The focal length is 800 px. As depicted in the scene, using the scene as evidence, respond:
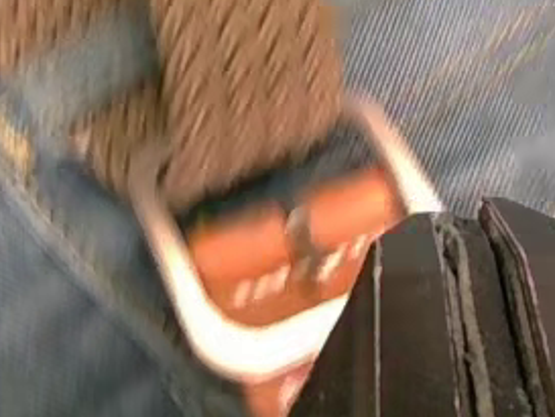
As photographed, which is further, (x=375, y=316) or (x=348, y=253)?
(x=348, y=253)

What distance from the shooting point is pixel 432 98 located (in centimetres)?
14.6

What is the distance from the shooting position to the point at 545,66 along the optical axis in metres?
0.15

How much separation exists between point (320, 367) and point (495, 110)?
0.09 meters

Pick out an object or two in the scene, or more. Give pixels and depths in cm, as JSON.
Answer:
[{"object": "buckle", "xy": [273, 261], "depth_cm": 11.2}]

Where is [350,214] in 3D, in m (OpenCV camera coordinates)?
(0.010, 0.001, 0.110)

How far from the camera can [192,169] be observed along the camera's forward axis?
11.8 cm

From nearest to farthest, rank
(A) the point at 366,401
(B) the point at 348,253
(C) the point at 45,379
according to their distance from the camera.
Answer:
1. (A) the point at 366,401
2. (B) the point at 348,253
3. (C) the point at 45,379

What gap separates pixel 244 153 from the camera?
117 mm

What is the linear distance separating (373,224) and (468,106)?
0.04 m

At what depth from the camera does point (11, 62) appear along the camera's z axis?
13.4 centimetres

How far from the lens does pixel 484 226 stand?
0.08 meters

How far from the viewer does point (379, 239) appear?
7.8 cm

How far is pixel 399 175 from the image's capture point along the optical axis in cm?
11.9

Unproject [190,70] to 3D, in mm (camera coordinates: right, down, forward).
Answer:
(-12, -19, 115)

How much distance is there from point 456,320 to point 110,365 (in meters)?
0.07

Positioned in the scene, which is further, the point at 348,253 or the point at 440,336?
the point at 348,253
